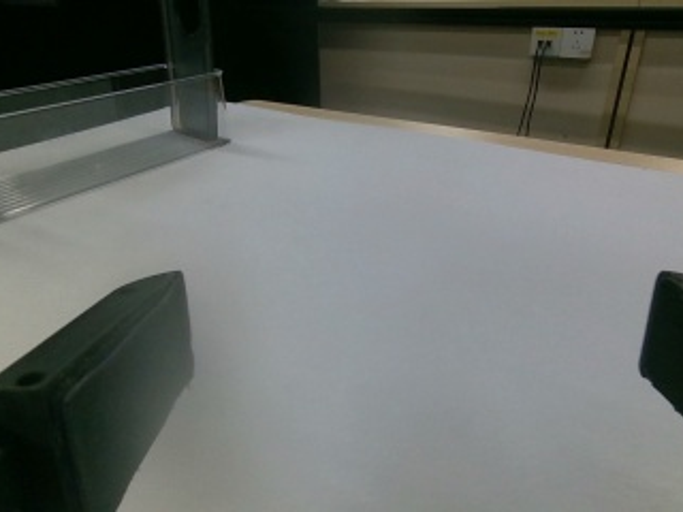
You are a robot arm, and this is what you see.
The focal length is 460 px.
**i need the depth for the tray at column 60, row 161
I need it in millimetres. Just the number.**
382

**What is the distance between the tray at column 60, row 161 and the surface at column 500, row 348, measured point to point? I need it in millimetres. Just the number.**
362

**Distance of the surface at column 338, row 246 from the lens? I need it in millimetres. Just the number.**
301

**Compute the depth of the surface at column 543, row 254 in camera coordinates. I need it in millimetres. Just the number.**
275

